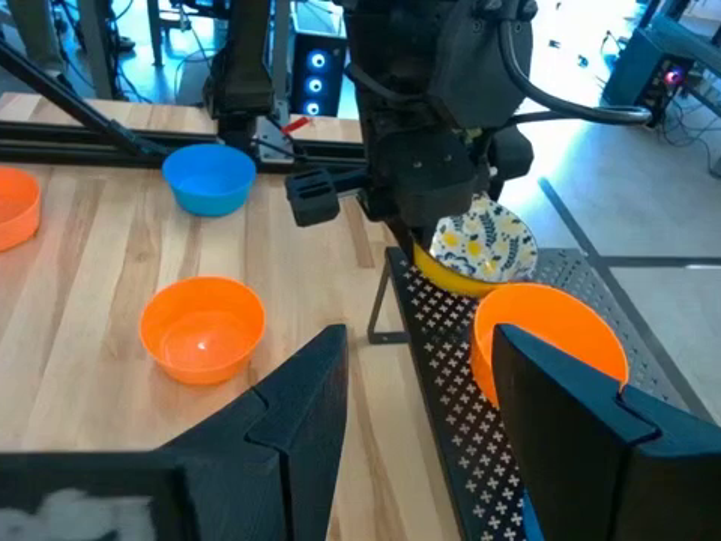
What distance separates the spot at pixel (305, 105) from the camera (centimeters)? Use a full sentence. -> From the viewpoint of this photo, the spot at pixel (305, 105) is 233.0 cm away.
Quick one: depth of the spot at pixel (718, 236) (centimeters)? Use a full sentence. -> The spot at pixel (718, 236) appears at a camera distance of 253.9 cm.
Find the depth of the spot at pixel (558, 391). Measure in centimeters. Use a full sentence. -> The camera sees the spot at pixel (558, 391) at a depth of 7.4 cm.
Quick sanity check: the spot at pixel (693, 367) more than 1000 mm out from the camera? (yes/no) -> Yes
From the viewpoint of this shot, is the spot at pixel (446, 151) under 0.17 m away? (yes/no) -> No
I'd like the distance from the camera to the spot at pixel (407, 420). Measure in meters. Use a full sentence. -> The distance between the lens and the spot at pixel (407, 420) is 0.499 m.
